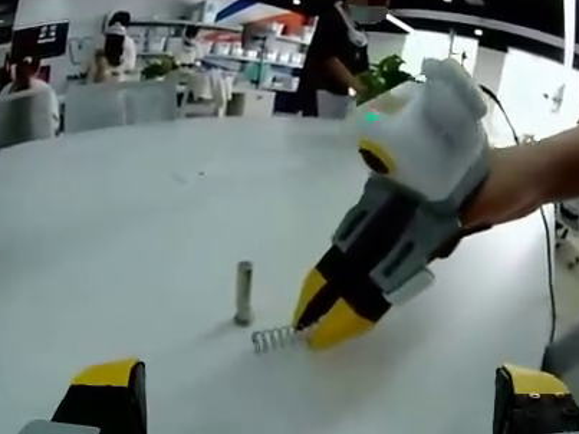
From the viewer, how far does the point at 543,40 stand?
289.0 centimetres

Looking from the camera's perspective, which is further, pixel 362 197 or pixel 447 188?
pixel 362 197

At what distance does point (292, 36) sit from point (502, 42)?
3697 mm

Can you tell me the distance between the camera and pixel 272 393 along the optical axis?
0.596 feet

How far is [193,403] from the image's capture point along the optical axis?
0.543 ft

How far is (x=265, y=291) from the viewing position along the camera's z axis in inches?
11.08

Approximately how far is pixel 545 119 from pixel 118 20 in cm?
548.4

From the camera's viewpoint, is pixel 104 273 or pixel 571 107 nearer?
pixel 104 273

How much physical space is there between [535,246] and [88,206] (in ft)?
2.52

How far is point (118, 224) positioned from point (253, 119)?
92.1cm

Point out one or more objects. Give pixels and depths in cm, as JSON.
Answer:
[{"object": "spring", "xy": [276, 335], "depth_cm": 23.1}, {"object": "pin", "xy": [243, 293], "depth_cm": 22.5}]

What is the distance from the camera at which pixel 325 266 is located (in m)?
0.22

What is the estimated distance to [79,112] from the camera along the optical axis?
834mm

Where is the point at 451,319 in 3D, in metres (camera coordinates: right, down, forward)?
(0.160, 0.103, 0.261)

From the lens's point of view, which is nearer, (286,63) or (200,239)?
(200,239)

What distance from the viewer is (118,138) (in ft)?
2.49

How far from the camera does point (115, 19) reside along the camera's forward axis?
1.72m

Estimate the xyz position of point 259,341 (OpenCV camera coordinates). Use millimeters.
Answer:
(-26, 97, 224)
